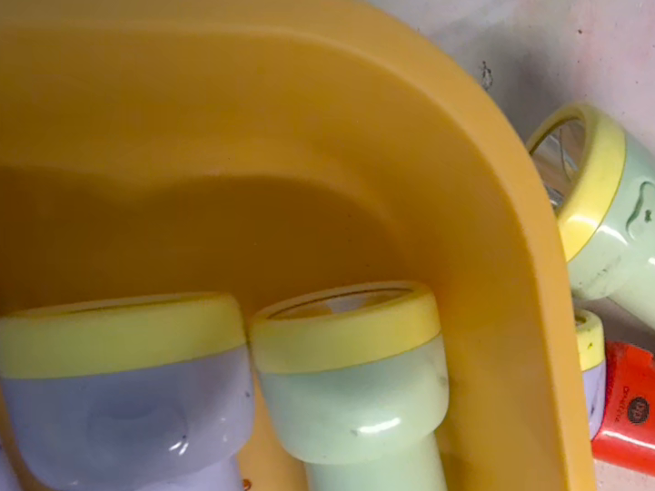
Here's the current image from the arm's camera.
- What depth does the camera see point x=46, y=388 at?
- 5.1 inches
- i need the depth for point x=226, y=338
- 5.4 inches
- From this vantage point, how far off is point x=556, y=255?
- 4.5 inches
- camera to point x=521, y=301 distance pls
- 4.7 inches
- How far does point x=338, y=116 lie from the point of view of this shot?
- 5.3 inches
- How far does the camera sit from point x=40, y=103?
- 5.2 inches
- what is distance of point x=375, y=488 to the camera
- 5.6 inches
